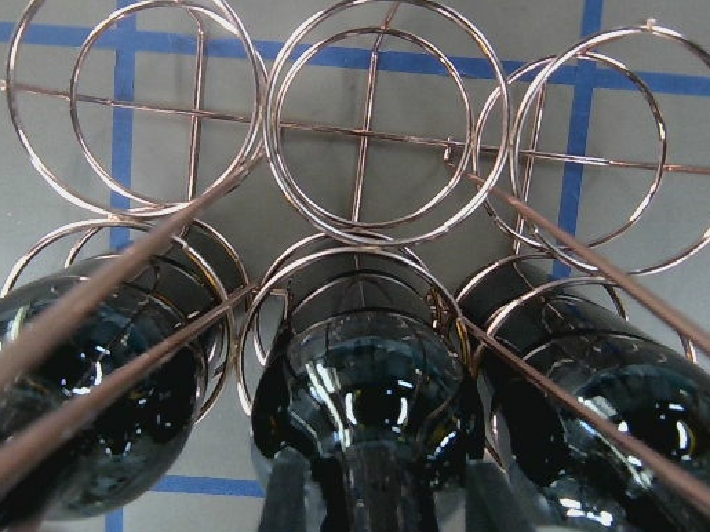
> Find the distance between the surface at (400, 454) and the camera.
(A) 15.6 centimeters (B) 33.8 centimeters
(A) 15.6 centimeters
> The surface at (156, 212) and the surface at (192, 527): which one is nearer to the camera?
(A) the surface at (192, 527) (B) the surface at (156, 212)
(B) the surface at (156, 212)
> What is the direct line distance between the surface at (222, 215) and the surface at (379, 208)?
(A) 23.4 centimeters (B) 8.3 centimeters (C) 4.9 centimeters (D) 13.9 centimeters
(B) 8.3 centimeters
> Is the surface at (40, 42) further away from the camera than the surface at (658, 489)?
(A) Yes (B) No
(A) Yes
